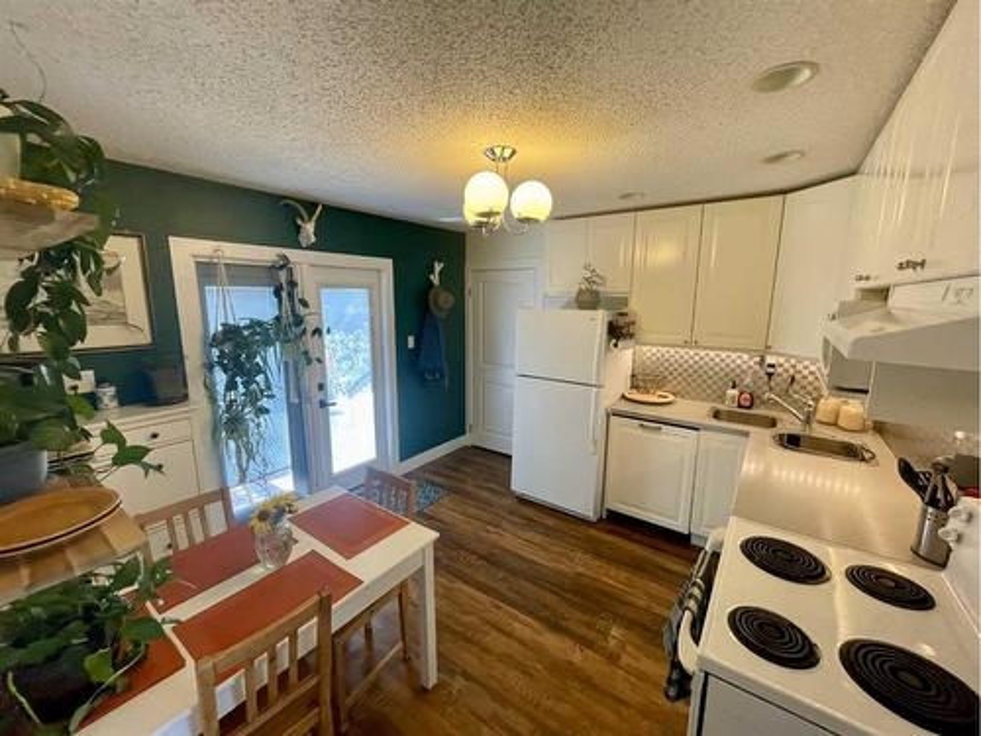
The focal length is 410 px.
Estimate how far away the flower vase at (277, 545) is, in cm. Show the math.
Edges: (270, 525), (270, 570)
Actual size ~ 16.4 cm
Apparent size = 570 - 525 = 45 px
Distance = focal length * actual size / apparent size = 410 * 16.4 / 45 = 149.4 cm
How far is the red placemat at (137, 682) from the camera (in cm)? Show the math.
Edges: (81, 727), (184, 658)
Actual size ~ 31.6 cm
Apparent size = sqrt((184 - 81)**2 + (727 - 658)**2) = 124 px
Distance = focal length * actual size / apparent size = 410 * 31.6 / 124 = 104.5 cm
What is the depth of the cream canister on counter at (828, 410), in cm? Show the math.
Edges: (832, 395), (824, 424)
Actual size ~ 18.4 cm
Apparent size = sqrt((832 - 824)**2 + (424 - 395)**2) = 30 px
Distance = focal length * actual size / apparent size = 410 * 18.4 / 30 = 251.5 cm
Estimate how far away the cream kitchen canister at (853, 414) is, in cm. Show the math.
Edges: (851, 400), (851, 431)
Actual size ~ 18.7 cm
Apparent size = 431 - 400 = 31 px
Distance = focal length * actual size / apparent size = 410 * 18.7 / 31 = 247.3 cm
